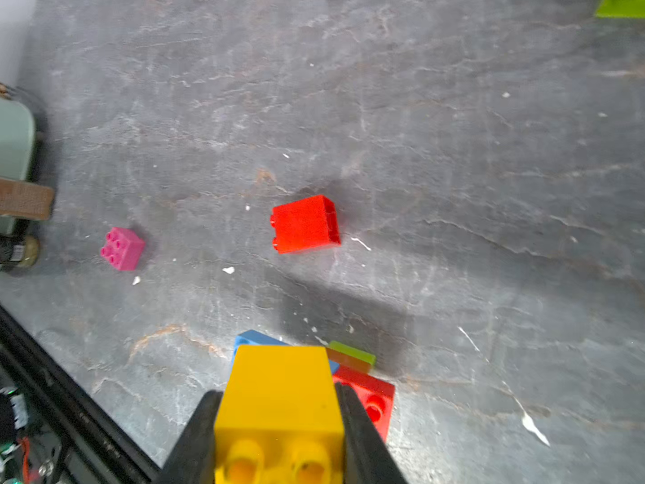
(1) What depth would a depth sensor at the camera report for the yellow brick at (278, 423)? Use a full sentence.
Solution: The photo places the yellow brick at (278, 423) at a depth of 7 centimetres.
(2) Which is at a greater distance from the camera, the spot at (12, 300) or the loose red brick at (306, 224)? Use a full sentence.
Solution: Of the pair the spot at (12, 300) and the loose red brick at (306, 224), the one farther out is the spot at (12, 300).
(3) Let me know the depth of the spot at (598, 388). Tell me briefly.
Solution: The camera depth at the spot at (598, 388) is 19 centimetres.
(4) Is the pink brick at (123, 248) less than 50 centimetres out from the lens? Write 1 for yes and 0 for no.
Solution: 1
